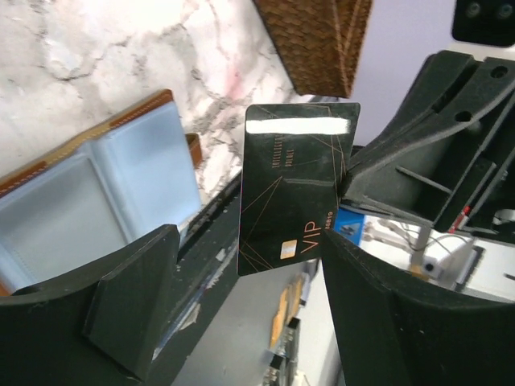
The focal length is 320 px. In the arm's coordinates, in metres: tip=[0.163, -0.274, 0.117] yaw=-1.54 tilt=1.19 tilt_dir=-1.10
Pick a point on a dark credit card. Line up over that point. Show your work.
Dark credit card: at (298, 148)
Going straight down, the gripper lands at: (246, 236)
Error right in the image ≈ 0.012 m
Error up in the image ≈ 0.043 m
Image right, in the arm's axes = (cos(yaw), sin(yaw)) = (cos(-1.54), sin(-1.54)) = (0.031, -1.000)
Image up, in the arm's axes = (-sin(yaw), cos(yaw)) = (1.000, 0.031)
Move = error right × image right + error up × image up = 0.012 × (0.031, -1.000) + 0.043 × (1.000, 0.031) = (0.043, -0.011) m
Target = tip + move = (0.163, -0.274) + (0.043, -0.011) = (0.206, -0.285) m
Length of the move = √(0.043² + (-0.011)²) = 0.044 m
Already lined up (within 0.02 m)? 0.044 ≥ 0.02, so no
